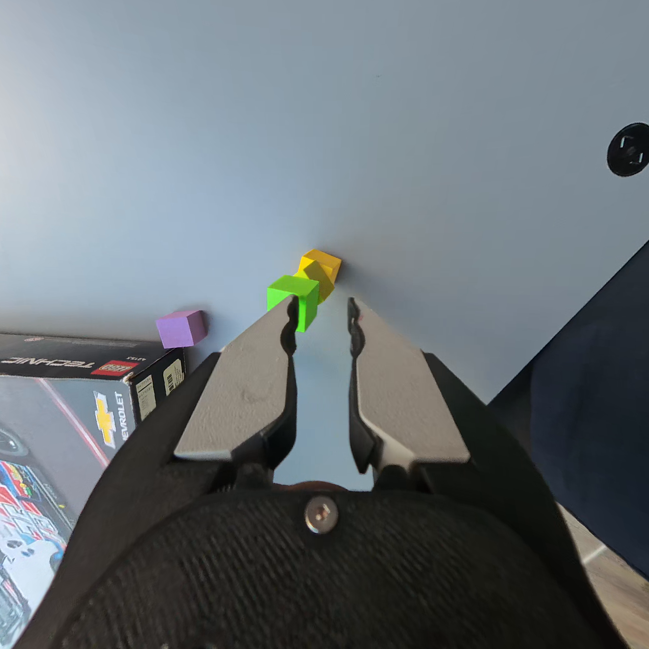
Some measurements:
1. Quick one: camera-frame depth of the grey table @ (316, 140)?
20 centimetres.
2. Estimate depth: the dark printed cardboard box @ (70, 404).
18 centimetres.
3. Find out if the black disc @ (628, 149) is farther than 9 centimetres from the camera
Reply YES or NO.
YES.
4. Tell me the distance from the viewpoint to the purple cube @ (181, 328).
22 centimetres.
